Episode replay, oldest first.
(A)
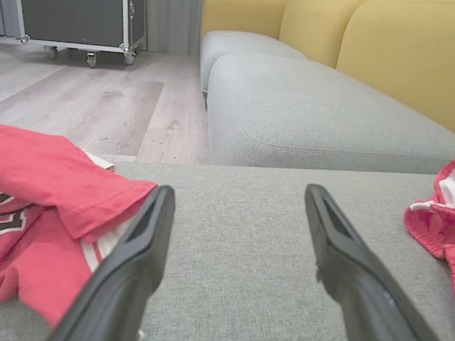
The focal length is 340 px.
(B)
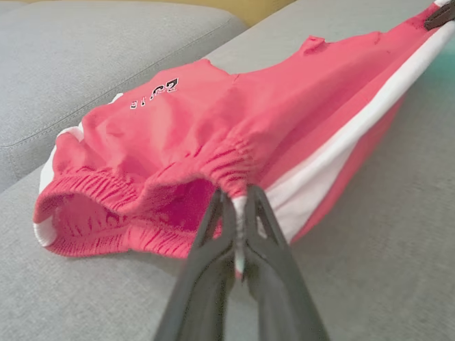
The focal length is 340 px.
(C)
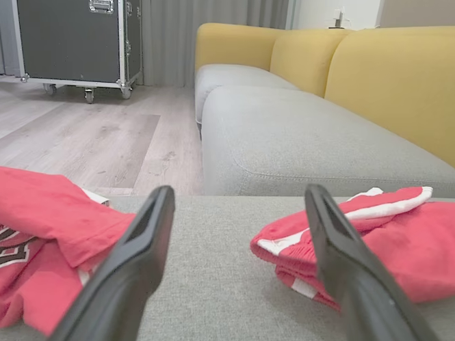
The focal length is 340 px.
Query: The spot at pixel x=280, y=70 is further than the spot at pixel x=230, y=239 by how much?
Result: Roughly 80.2 inches
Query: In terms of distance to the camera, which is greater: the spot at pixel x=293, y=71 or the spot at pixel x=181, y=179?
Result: The spot at pixel x=293, y=71
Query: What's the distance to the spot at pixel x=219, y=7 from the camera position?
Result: Roughly 129.2 inches
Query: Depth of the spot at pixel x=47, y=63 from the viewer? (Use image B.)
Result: Roughly 24.1 inches
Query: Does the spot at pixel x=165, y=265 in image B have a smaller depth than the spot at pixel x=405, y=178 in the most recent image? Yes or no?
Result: Yes
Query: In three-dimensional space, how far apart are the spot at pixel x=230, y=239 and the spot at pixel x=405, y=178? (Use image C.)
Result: Roughly 20.4 inches
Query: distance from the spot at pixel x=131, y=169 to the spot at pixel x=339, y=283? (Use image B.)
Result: Roughly 5.3 inches
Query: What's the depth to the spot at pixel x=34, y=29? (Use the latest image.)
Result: Roughly 87.9 inches
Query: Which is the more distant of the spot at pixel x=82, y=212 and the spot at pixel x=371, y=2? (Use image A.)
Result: The spot at pixel x=371, y=2
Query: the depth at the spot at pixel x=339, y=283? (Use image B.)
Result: Roughly 6.7 inches
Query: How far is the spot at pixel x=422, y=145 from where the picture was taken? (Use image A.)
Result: Roughly 26.4 inches
